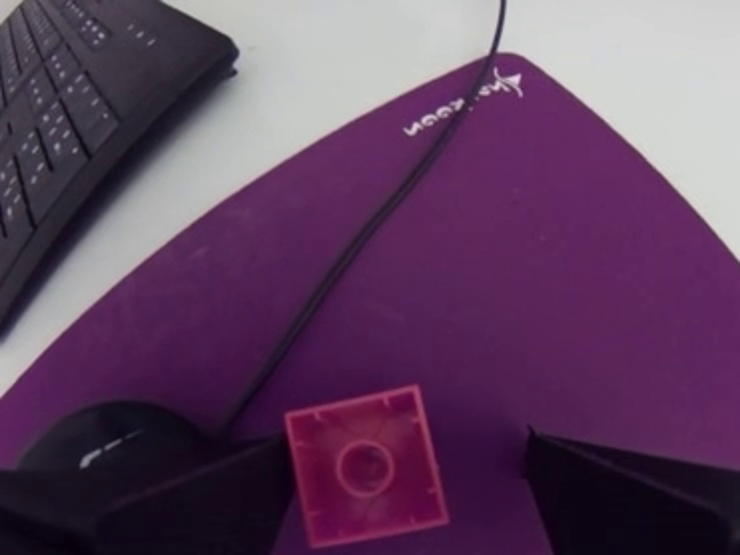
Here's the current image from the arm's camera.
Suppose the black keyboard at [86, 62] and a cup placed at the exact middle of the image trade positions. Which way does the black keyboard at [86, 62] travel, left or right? right
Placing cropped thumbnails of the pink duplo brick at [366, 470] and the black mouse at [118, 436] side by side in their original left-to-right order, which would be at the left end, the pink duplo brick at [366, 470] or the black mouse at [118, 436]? the black mouse
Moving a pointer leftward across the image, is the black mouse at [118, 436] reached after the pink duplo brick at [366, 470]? yes
